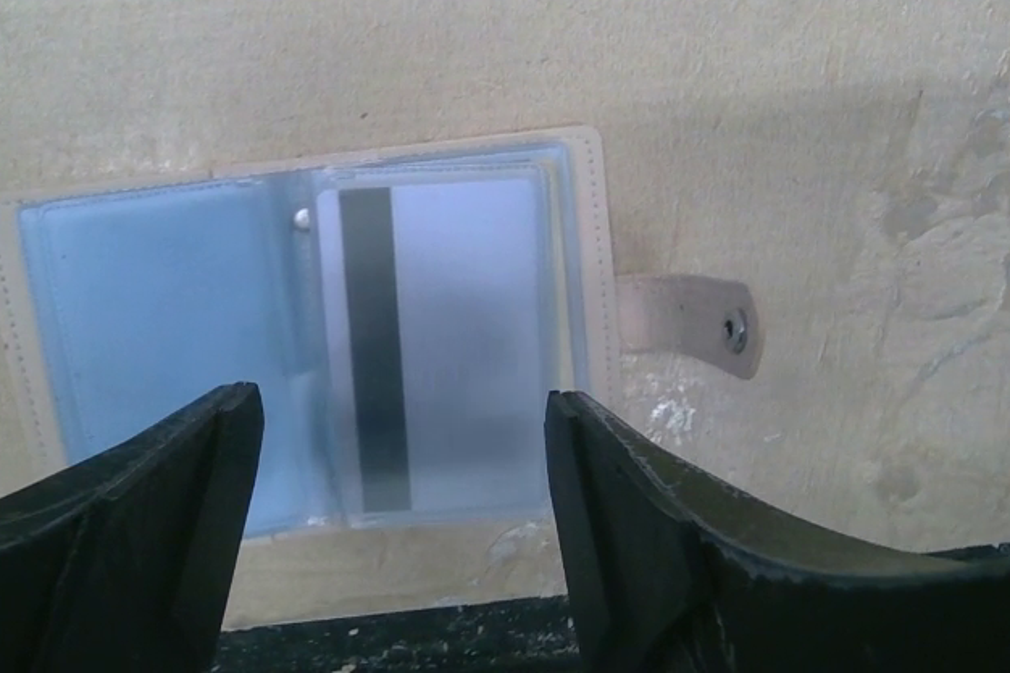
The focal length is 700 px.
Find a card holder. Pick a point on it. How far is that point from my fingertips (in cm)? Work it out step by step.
Where the fingertips would meet: at (401, 404), depth ≈ 14.8 cm
Card holder: at (383, 281), depth ≈ 17.7 cm
Ahead = object depth − fingertip depth = 17.7 − 14.8 = 2.9 cm
Right of the fingertips ≈ -0.6 cm
Down from the fingertips ≈ -2.6 cm
Total distance = √(ahead² + right² + down²) = √(2.9² + (-0.6)² + (-2.6)²) = 3.9 cm
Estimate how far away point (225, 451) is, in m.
0.124
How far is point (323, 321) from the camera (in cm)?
18.0
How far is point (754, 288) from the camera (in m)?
0.195
